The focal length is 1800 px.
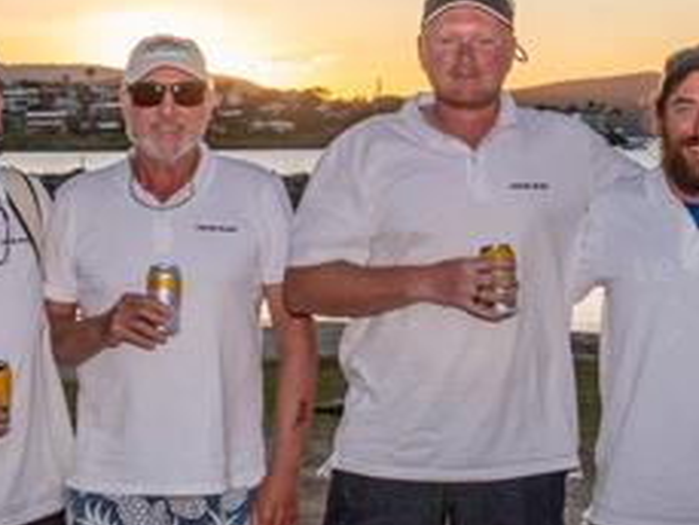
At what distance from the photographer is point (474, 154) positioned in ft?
15.8

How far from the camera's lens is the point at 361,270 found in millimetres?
4654

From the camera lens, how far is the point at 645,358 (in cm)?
457

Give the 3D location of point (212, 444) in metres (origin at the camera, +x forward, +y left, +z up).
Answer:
(4.80, 0.37, -0.49)

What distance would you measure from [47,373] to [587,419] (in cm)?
1014

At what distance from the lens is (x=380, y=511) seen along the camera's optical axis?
4.79 meters

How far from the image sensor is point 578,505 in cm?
1071

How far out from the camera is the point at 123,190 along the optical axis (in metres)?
4.92

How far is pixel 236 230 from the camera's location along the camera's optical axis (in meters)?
4.87

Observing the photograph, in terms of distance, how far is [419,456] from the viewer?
4.75 meters

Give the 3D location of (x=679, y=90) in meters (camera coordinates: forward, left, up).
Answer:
(4.63, -0.85, 0.44)

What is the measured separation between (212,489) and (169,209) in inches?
30.1

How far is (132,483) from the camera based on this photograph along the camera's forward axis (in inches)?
189

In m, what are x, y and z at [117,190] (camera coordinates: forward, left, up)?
(4.92, 0.63, 0.19)
